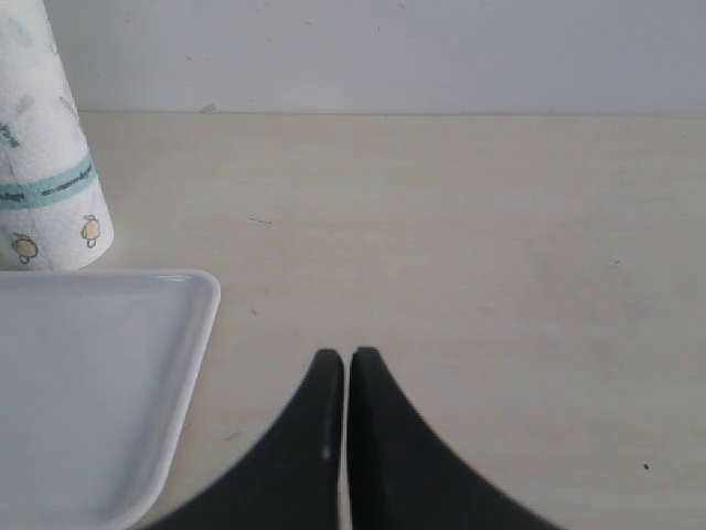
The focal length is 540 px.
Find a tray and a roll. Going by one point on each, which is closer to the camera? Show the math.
Tray: pixel (102, 348), depth ≈ 35.6 cm
Roll: pixel (55, 218), depth ≈ 39.7 cm
Comparison: 35.6 < 39.7
Closer: tray
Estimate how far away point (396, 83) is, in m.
0.63
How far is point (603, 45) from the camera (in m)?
0.59
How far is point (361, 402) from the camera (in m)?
0.09
